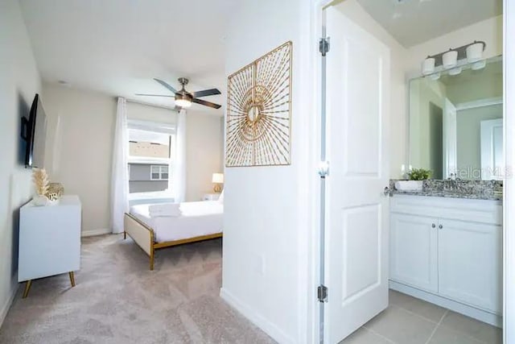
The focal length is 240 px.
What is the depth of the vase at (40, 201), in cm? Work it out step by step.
Opposite edges: (32, 200), (49, 201)
Real size ~ 16.1 cm
Size in pixels = sqrt((49 - 32)**2 + (201 - 200)**2) = 17 px
Distance = focal length * real size / size in pixels = 240 * 16.1 / 17 = 227.3 cm
